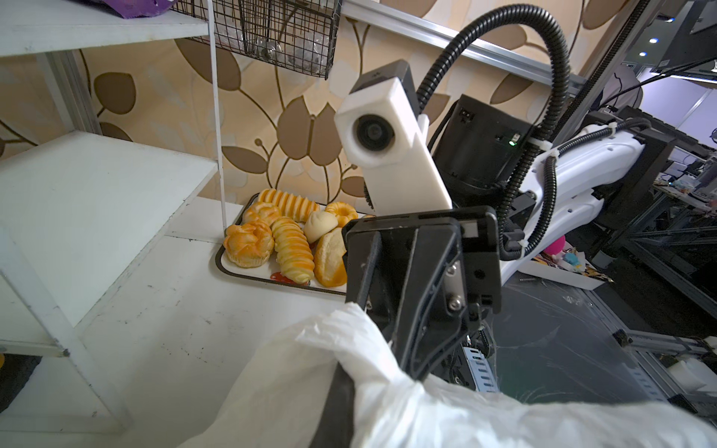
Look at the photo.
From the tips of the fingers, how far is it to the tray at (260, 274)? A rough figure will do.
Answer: 40 cm.
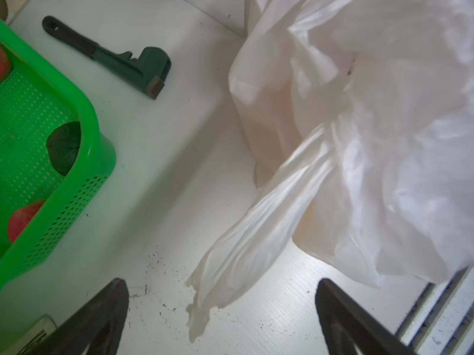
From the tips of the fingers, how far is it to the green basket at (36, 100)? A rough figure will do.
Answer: 39 cm.
